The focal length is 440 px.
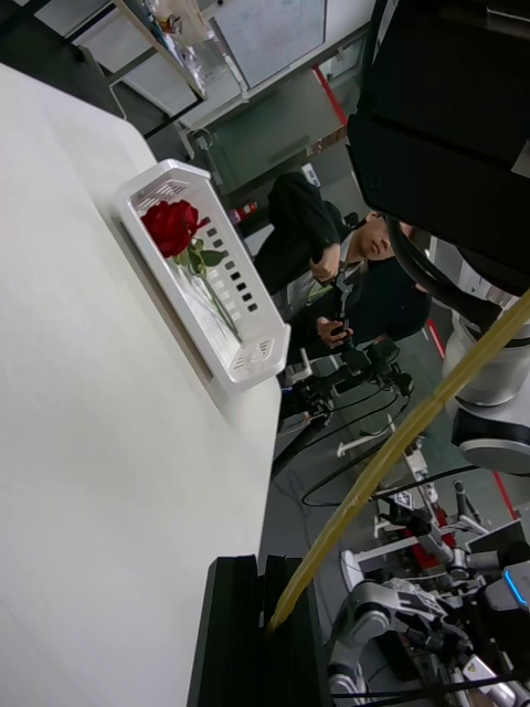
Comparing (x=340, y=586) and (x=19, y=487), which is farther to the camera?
(x=340, y=586)

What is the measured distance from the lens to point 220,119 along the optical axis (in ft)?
15.698

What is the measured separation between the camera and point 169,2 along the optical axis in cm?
209.6

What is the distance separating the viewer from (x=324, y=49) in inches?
175.98

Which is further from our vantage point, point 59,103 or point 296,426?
point 296,426

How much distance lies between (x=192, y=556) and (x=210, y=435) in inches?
7.72

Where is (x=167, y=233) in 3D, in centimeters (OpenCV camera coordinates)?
(-14.1, -17.8, 63.9)

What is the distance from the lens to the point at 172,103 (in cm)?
405.4

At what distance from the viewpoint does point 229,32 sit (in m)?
3.327

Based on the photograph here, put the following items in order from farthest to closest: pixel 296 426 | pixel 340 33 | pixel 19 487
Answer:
pixel 340 33
pixel 296 426
pixel 19 487

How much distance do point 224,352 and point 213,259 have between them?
19.4 centimetres

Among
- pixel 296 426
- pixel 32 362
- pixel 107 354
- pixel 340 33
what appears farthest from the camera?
pixel 340 33

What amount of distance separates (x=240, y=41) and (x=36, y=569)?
4213 mm

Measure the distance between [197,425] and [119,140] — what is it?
585mm

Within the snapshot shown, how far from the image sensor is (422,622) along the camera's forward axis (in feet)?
4.690

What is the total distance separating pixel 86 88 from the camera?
2836mm

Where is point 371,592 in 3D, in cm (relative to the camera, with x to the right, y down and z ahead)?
(43.8, 96.3, 172.9)

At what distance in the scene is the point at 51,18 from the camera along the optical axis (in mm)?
2626

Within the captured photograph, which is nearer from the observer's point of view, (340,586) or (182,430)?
(182,430)

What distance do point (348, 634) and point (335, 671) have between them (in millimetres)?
211

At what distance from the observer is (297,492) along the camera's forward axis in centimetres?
342.0

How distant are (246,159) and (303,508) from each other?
12.395ft

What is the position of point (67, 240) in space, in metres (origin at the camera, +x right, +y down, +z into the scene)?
(-0.230, -0.134, 0.509)
